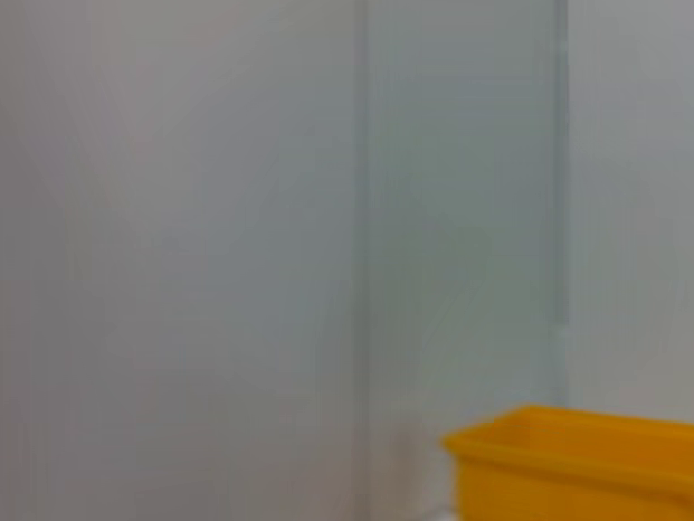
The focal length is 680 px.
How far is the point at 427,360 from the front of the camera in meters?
0.709

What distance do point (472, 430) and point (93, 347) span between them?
0.304 meters

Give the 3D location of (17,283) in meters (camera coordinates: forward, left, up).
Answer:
(0.390, 0.188, -0.013)

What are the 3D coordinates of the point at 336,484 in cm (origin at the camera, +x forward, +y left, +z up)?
(59.9, 0.9, -19.7)

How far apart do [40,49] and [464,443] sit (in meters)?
0.382

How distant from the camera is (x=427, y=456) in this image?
706mm

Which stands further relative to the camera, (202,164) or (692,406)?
(692,406)

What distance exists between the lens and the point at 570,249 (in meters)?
0.892

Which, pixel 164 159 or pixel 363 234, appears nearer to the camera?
pixel 164 159

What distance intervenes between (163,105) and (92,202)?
0.087m

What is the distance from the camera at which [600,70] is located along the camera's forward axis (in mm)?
864

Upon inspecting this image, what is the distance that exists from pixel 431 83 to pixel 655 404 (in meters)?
0.477

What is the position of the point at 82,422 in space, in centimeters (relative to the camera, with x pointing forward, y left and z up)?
(41.7, 16.1, -9.9)

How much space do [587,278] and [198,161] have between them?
0.579m

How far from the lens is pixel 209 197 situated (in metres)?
0.495

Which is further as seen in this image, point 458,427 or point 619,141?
point 619,141

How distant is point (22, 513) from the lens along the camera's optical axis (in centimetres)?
39.0

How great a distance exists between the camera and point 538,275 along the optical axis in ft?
2.957

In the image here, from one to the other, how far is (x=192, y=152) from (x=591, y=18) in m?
0.611

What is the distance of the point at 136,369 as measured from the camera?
0.447 metres

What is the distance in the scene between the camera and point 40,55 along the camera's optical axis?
1.325 feet

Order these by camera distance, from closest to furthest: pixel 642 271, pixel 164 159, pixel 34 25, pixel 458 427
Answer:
pixel 34 25 → pixel 164 159 → pixel 458 427 → pixel 642 271

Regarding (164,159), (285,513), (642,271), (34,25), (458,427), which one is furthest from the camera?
(642,271)
